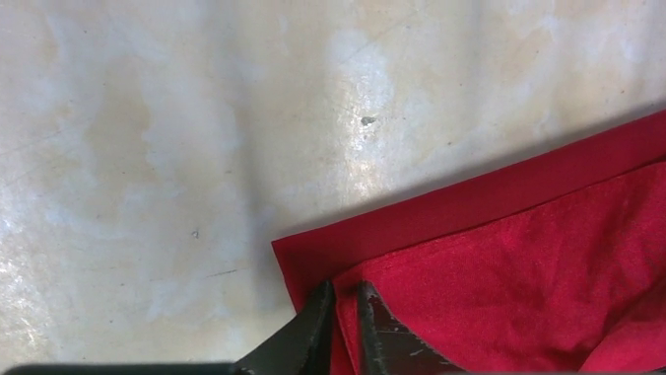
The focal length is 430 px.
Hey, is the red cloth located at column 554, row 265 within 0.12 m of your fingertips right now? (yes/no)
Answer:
Yes
